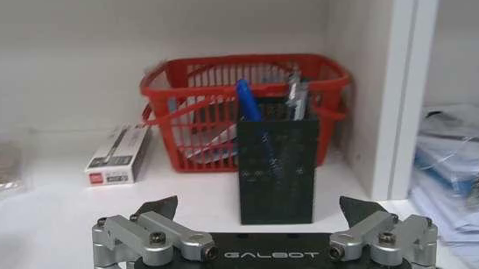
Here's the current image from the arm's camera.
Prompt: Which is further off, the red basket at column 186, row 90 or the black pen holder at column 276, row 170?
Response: The red basket sits farther back.

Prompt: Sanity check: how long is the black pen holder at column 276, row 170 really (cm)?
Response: around 12.7cm

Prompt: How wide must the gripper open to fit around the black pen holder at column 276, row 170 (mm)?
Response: Something like 69mm.

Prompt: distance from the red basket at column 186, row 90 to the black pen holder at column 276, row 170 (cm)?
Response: ~13.3cm

